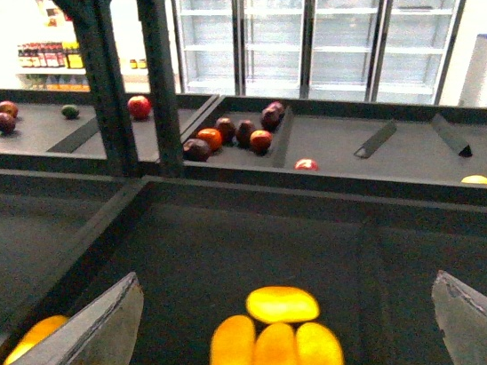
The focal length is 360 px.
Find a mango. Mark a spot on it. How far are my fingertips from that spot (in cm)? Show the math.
Where the fingertips would meet: at (278, 281), depth: about 10.0 cm
Mango: at (271, 305), depth: about 57.9 cm
Ahead = object depth - fingertip depth = 57.9 - 10.0 = 47.9 cm
Right of the fingertips: about 2.5 cm
Down from the fingertips: about 14.6 cm
Distance = sqrt(ahead^2 + right^2 + down^2) = sqrt(47.9^2 + 2.5^2 + 14.6^2) = 50.1 cm
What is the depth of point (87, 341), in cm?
7.4
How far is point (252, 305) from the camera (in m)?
0.587
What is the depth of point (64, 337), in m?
0.073
